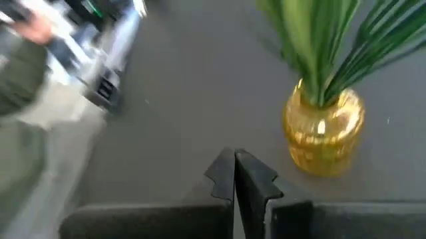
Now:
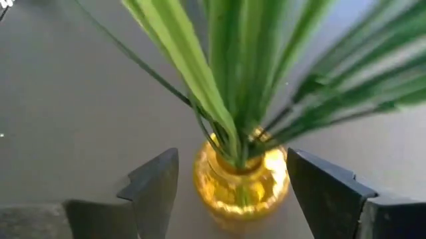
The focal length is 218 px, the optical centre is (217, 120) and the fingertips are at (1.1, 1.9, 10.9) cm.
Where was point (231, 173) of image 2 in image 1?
[311, 110]
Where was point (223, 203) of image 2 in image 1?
[304, 134]
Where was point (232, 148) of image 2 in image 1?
[314, 86]
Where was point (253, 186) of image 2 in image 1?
[329, 119]
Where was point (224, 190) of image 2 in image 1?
[305, 124]
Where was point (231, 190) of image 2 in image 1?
[310, 123]
